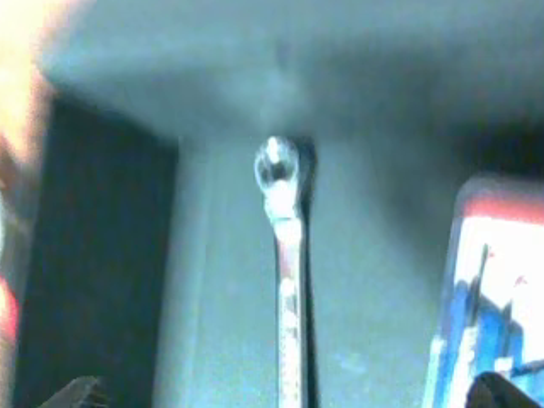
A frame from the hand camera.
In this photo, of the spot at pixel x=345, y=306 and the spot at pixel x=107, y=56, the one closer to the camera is the spot at pixel x=107, y=56.
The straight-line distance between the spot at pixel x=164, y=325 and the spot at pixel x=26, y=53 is 163 mm.
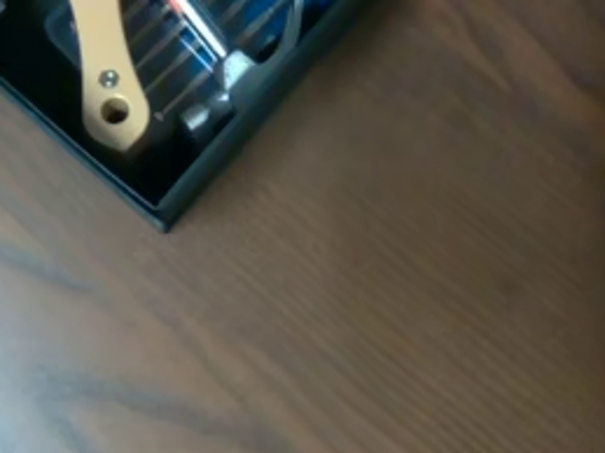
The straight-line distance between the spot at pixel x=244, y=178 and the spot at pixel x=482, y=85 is 109 mm.
